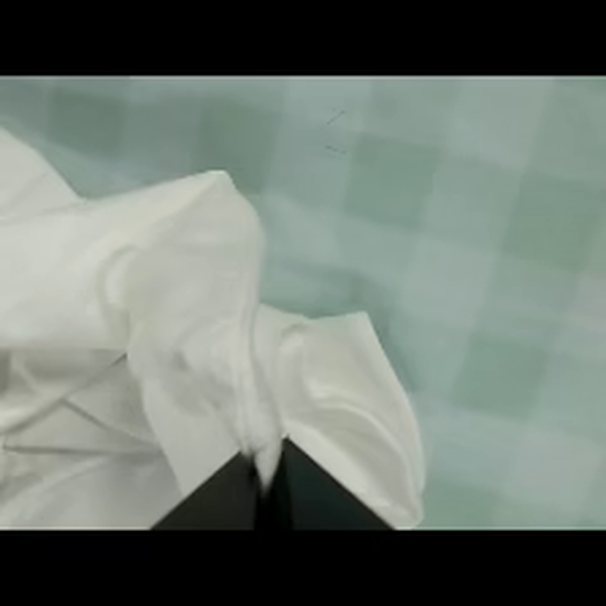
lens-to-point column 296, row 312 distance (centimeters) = 32.7
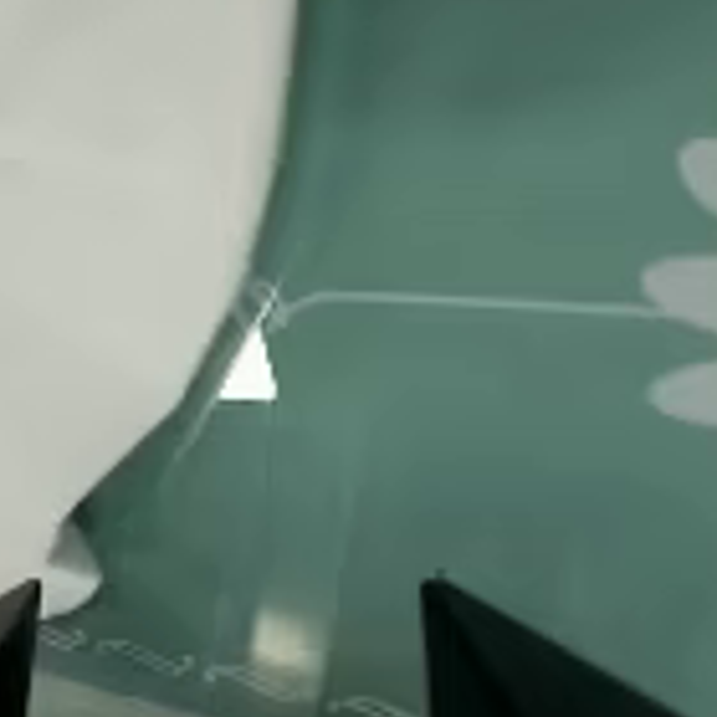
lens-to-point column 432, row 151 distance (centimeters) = 19.3
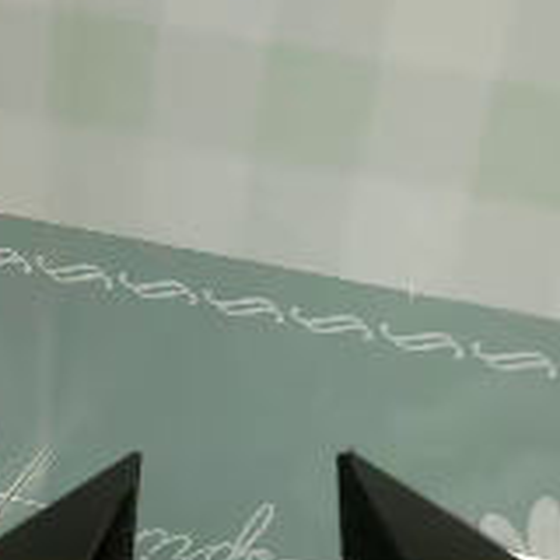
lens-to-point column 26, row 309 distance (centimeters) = 33.0
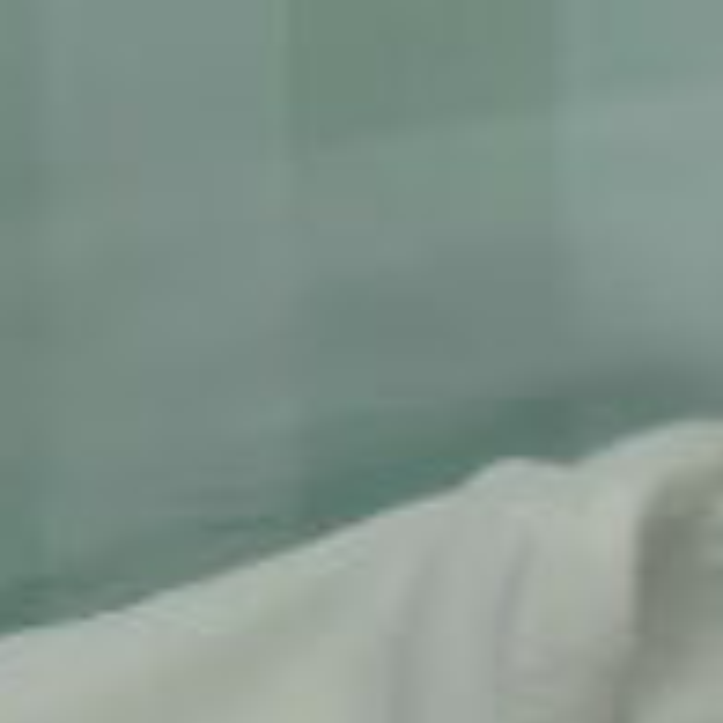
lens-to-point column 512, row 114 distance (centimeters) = 24.8
